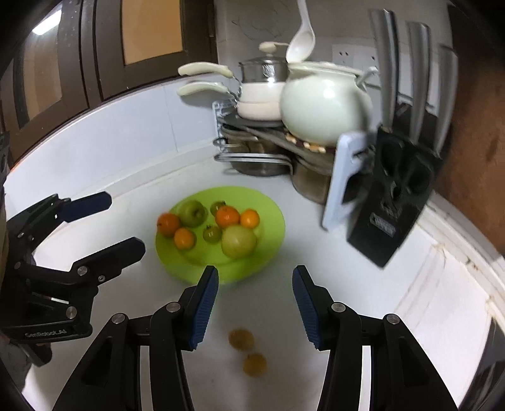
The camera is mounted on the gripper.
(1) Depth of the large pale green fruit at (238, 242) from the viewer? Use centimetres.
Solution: about 26.0 centimetres
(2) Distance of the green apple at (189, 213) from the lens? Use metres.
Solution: about 0.314 metres
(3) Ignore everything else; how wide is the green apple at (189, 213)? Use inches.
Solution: about 1.9 inches
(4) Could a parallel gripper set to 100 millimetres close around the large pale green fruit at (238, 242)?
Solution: yes
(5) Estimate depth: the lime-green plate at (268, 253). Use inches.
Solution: about 10.8 inches
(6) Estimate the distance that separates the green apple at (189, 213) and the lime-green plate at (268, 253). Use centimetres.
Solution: about 14.7 centimetres
